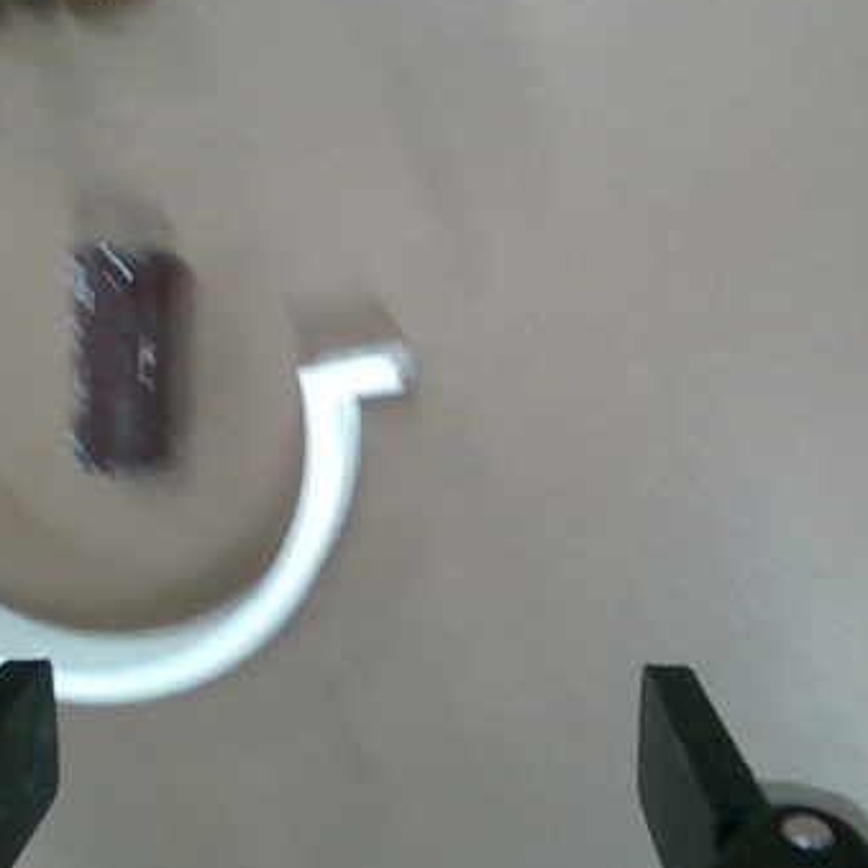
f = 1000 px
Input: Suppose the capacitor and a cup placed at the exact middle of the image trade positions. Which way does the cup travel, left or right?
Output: left
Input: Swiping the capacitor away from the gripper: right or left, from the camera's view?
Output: left
